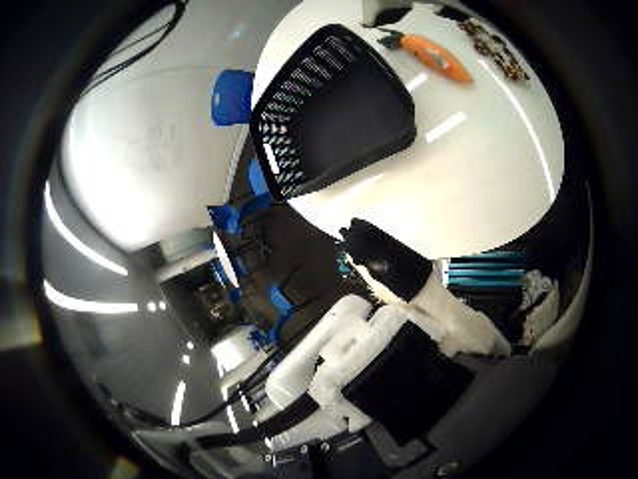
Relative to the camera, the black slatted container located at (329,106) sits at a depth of 318 millimetres.
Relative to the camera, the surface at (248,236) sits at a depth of 3007 millimetres.
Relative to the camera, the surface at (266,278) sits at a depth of 3329 millimetres.
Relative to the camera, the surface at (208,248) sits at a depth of 4923 millimetres.
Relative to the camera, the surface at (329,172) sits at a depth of 242 millimetres.
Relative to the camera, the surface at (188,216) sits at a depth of 3194 millimetres.
